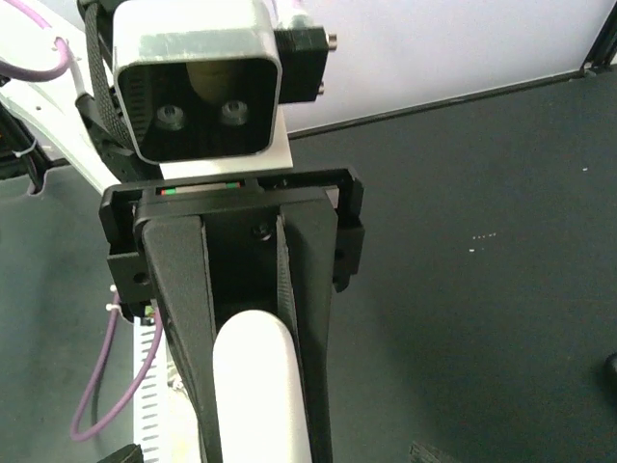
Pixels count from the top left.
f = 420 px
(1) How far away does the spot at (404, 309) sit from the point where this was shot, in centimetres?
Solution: It's 50.7 cm away.
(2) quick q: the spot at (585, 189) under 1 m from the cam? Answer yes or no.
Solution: yes
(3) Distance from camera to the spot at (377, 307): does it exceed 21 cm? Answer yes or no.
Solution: yes
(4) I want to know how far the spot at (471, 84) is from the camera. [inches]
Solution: Roughly 31.0 in from the viewpoint.
